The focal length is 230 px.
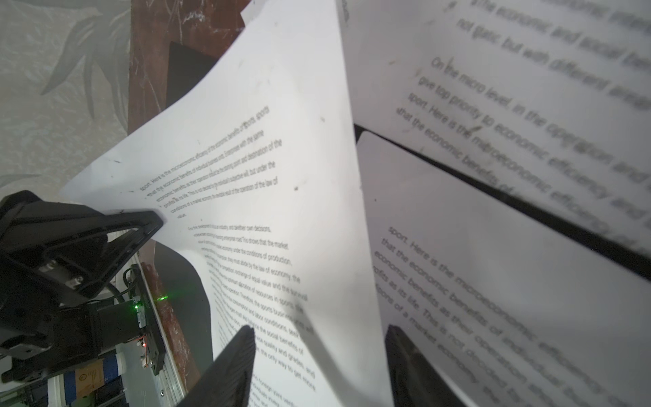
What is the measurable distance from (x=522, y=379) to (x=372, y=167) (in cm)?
8.6

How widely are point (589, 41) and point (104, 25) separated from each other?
2.154ft

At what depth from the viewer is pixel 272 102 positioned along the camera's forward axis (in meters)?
0.09

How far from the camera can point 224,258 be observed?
0.17 meters

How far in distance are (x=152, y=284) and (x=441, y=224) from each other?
1.575ft

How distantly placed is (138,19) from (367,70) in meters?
0.45

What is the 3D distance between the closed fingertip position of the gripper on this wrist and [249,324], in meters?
0.08

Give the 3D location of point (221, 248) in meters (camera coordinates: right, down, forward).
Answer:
(-0.069, 0.029, 0.165)

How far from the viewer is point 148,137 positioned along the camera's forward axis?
13.9cm

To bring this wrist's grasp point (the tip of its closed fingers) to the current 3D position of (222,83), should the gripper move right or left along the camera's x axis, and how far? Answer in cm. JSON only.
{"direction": "left", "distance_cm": 4.1}

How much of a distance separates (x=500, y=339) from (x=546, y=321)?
1.5 centimetres

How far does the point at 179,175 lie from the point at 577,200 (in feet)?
0.62

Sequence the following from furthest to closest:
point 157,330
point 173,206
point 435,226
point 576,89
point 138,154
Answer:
1. point 157,330
2. point 173,206
3. point 138,154
4. point 435,226
5. point 576,89

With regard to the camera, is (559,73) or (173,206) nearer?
(559,73)

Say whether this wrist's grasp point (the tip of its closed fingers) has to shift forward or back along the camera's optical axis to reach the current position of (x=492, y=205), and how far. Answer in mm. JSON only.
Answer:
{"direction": "back", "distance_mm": 18}

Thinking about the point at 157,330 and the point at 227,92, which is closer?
the point at 227,92

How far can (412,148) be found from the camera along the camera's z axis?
93 mm

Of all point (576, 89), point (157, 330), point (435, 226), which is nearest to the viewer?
point (576, 89)

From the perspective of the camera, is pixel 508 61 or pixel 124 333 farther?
pixel 124 333

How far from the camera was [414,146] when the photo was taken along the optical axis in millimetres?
93

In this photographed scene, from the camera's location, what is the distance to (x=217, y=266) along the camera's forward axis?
7.09 inches

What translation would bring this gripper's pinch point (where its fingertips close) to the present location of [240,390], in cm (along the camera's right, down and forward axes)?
(-2.5, 1.0, -1.5)

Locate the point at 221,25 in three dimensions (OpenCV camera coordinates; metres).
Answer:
(-0.079, -0.140, 0.190)

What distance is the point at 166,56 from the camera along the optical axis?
283 mm

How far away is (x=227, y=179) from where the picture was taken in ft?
0.43

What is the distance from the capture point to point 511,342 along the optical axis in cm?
7.6

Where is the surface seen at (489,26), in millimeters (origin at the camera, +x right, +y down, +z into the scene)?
(57, -55, 75)
